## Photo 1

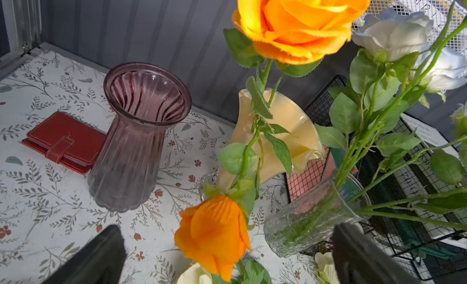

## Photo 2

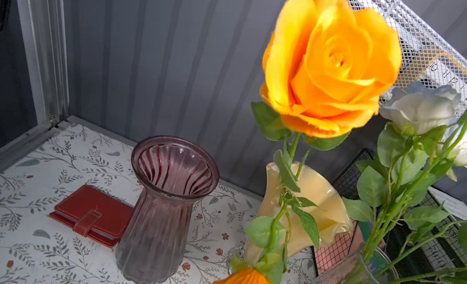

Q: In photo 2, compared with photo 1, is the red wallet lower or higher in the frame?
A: Lower
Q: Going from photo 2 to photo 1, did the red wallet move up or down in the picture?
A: Up
